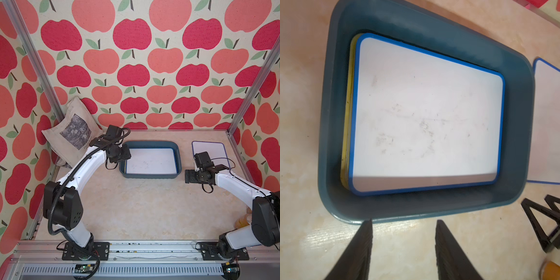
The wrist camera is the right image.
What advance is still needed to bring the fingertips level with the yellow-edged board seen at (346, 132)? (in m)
About 0.133 m.

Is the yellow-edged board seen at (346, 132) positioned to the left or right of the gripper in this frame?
Should be left.

